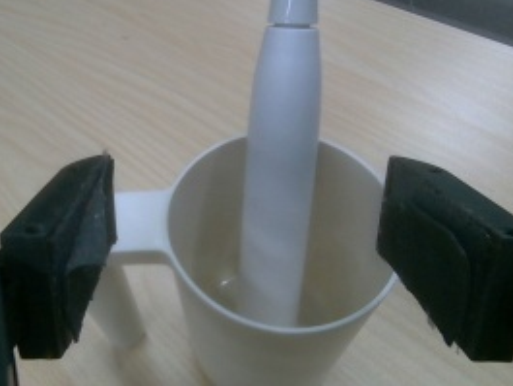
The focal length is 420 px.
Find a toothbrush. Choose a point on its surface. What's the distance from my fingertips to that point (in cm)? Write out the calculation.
Where the fingertips would meet: at (241, 177), depth ≈ 11.2 cm
Toothbrush: at (283, 161), depth ≈ 13.8 cm
Ahead = object depth − fingertip depth = 13.8 − 11.2 = 2.6 cm
Right of the fingertips ≈ 1.6 cm
Down from the fingertips ≈ -0.4 cm
Total distance = √(ahead² + right² + down²) = √(2.6² + 1.6² + (-0.4)²) = 3.1 cm
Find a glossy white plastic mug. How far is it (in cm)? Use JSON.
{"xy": [273, 353], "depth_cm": 12.2}
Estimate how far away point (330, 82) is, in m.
0.334
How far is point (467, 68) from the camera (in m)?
0.341
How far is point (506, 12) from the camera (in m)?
1.646
